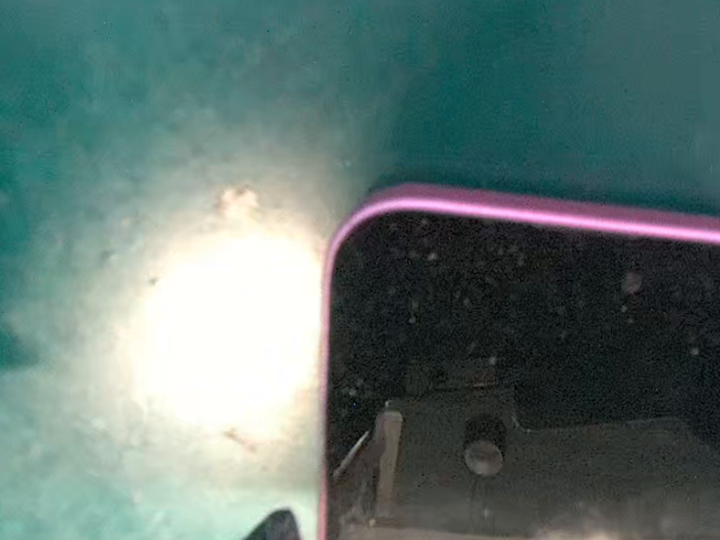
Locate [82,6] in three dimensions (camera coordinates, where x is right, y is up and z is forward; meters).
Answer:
(-0.035, 0.034, 0.096)

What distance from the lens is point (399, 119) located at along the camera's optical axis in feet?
0.300

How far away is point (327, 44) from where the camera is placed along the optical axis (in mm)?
90

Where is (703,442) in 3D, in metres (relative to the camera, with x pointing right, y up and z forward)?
(0.055, -0.027, 0.091)

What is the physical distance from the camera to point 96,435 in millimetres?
120

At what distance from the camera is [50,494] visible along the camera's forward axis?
12.6cm

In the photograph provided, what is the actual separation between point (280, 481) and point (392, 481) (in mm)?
22

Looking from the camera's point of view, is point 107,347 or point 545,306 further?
point 107,347

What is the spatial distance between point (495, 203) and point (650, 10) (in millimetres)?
34

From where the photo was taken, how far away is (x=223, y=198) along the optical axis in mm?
101

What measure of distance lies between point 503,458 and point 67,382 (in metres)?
0.070

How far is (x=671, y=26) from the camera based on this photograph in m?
0.078

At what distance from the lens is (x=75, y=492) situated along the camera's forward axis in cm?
12.5

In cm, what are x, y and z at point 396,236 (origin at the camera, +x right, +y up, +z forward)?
(0.6, 0.5, 9.0)

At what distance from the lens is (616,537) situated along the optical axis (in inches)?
3.94

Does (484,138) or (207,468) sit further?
(207,468)

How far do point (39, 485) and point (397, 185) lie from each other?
7.7 centimetres

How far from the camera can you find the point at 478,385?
0.096 m

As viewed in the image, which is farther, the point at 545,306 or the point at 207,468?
the point at 207,468
